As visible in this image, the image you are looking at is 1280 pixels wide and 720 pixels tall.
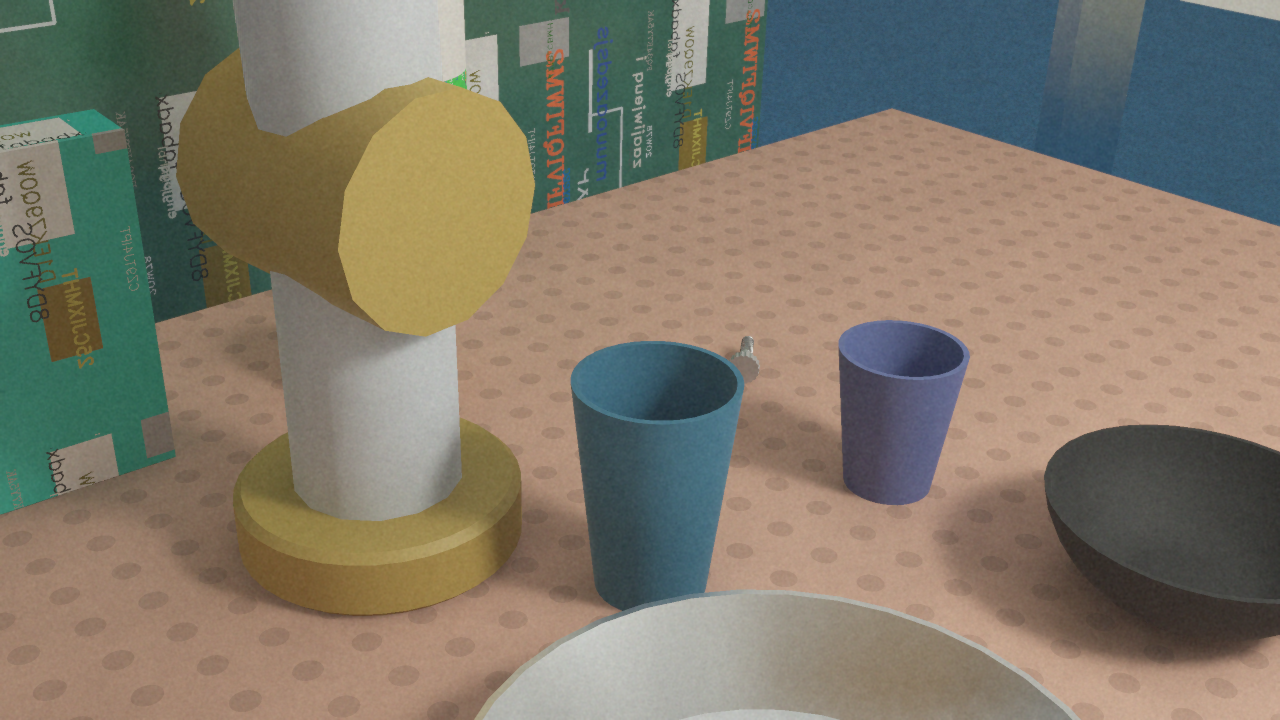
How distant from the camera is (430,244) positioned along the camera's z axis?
1.821 feet

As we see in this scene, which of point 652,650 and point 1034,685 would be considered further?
point 652,650

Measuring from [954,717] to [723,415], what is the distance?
15.2 centimetres

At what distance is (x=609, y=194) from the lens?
1.096m

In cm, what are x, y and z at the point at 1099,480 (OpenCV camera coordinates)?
(23.0, 6.0, 68.1)

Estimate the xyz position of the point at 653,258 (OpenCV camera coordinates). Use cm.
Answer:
(1.0, -7.4, 98.4)

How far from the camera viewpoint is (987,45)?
169.04 inches

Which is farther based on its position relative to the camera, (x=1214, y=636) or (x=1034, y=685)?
(x=1214, y=636)

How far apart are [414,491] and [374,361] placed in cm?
7.1

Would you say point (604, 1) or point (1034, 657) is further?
point (604, 1)

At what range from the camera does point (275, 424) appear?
2.508 feet

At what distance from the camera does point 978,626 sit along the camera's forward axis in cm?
62.1

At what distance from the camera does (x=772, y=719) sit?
0.558 m

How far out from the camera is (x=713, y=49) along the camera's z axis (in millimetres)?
1388

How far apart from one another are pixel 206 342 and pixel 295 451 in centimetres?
25.7

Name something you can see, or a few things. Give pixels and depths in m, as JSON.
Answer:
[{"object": "bowl", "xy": [1174, 526], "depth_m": 0.681}, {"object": "bolt", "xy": [746, 360], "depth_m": 0.813}]

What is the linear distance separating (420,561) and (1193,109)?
3611 mm

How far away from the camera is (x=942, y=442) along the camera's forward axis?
698 mm
